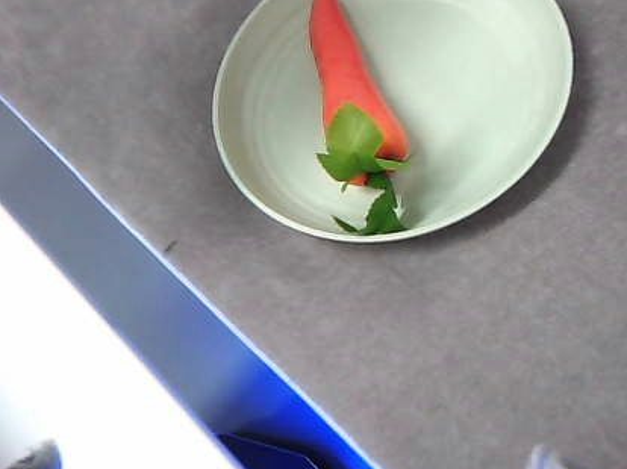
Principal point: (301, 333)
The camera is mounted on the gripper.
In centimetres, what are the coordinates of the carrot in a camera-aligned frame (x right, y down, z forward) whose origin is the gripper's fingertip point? [2.6, -16.5, 24.5]
